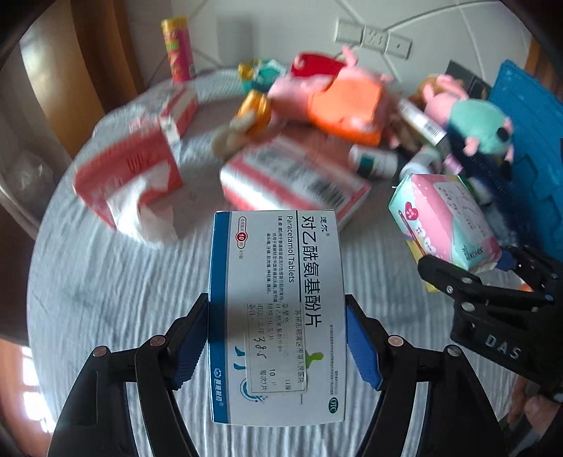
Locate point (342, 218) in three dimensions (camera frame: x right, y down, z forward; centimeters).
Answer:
(5.5, -1.7, 18.0)

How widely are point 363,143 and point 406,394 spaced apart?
28.5 centimetres

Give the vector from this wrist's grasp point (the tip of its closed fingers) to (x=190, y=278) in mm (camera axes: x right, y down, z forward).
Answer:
(-84, 3, 64)

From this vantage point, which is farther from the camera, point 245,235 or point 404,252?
point 404,252

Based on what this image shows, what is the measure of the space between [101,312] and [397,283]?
1.038 ft

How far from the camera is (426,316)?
17.5 cm

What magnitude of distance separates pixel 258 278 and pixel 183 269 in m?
0.123

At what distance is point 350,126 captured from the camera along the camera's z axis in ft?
0.788

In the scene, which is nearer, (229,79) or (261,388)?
(261,388)

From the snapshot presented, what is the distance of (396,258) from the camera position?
20.6 cm

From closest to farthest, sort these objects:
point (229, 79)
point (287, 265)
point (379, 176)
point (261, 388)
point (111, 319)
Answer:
point (261, 388), point (287, 265), point (111, 319), point (379, 176), point (229, 79)

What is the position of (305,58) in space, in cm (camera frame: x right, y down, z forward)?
(5.5, -35.4, 31.5)

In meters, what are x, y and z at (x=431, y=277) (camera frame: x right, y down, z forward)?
(0.107, 0.027, 0.122)

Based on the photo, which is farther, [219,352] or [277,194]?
[277,194]

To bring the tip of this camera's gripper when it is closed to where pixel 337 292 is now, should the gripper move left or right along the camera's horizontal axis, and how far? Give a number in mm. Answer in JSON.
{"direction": "right", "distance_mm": 30}

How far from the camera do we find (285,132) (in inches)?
12.13

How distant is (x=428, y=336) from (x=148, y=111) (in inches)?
19.06

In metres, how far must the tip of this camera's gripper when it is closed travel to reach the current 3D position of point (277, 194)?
0.095

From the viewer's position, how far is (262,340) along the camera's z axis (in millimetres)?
95

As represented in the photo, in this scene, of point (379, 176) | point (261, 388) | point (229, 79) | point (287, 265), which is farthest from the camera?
point (229, 79)

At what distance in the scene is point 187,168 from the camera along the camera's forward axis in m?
0.267

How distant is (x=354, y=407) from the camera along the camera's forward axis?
137mm

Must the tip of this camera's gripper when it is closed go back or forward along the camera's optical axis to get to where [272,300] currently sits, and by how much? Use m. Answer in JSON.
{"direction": "back", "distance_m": 0.028}

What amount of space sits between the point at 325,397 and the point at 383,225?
0.648ft

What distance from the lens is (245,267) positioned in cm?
11.0

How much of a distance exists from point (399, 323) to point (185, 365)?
0.188 metres

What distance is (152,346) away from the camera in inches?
2.57
